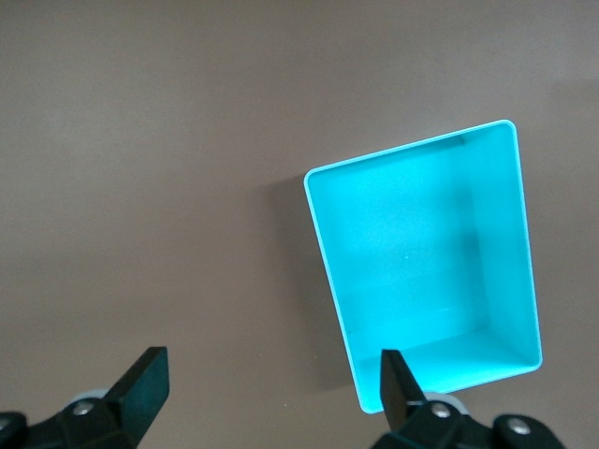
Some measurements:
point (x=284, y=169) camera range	49 cm
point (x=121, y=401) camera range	11 cm
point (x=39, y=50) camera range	44 cm
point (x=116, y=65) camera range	45 cm
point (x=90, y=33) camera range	44 cm
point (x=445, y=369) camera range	49 cm
